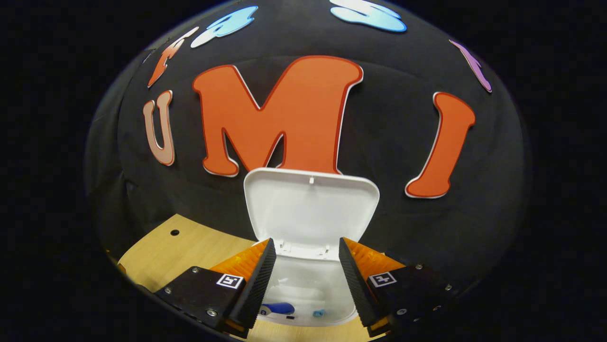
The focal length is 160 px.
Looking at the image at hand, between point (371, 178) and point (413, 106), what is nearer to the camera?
point (413, 106)

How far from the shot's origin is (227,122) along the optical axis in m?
0.266

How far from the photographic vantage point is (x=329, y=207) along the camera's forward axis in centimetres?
20.2

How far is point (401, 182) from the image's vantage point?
0.947ft

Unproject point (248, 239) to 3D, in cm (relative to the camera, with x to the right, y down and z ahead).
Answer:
(-22.5, 29.1, 52.6)

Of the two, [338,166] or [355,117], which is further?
[338,166]

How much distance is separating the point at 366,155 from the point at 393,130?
0.077 m

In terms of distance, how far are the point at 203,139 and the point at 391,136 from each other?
1.346 feet

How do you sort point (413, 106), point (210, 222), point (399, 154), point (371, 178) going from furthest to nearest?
point (210, 222), point (371, 178), point (399, 154), point (413, 106)

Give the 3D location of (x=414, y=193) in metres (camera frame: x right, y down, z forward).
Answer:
(0.265, 0.050, 0.295)

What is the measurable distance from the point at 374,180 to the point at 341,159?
93 mm

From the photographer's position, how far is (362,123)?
0.241 m

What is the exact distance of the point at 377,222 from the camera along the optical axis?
14.20 inches

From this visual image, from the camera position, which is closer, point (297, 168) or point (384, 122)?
point (384, 122)

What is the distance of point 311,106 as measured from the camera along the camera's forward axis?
23.5cm

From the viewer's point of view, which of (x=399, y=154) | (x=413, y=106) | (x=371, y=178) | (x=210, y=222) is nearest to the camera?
(x=413, y=106)

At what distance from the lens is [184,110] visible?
0.260 m

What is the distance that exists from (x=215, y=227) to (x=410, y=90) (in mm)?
805

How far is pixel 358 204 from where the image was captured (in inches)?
7.60

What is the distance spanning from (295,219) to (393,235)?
0.364m

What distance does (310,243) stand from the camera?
0.791 ft

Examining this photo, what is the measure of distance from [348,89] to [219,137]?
280mm

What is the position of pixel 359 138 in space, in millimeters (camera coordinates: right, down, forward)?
(99, -75, 257)
